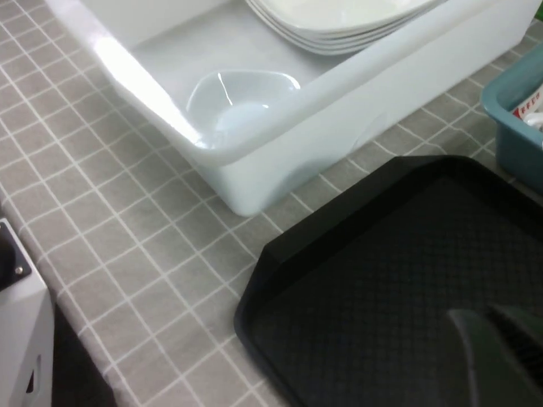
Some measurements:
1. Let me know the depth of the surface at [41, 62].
Roughly 26.8in.
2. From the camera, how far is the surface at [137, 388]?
16.6in from the camera.
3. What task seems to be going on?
The robot may be moving dishes between the white bin and the black tray.
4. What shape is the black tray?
Rectangular with cut-off corners
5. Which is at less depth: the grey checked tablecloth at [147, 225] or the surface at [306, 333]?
That's the surface at [306, 333].
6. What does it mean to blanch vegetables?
Boil briefly, then cool in ice water
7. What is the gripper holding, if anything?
Nothing that can be seen
